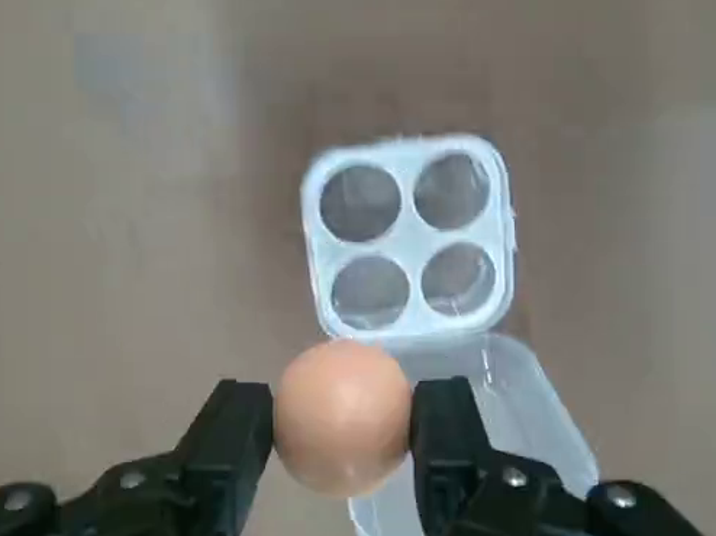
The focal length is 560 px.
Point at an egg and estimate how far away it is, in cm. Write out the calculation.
Pixel: (344, 391)
Endpoints: (336, 495), (347, 339)
Apparent size = √((347 − 336)² + (495 − 339)²) = 156 px
Physical size ≈ 3.5 cm
Depth = focal length × physical size ÷ apparent size = 560 × 3.5 ÷ 156 = 12.6 cm
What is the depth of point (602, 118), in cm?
31.4
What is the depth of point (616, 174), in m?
0.322
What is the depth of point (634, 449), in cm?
36.1
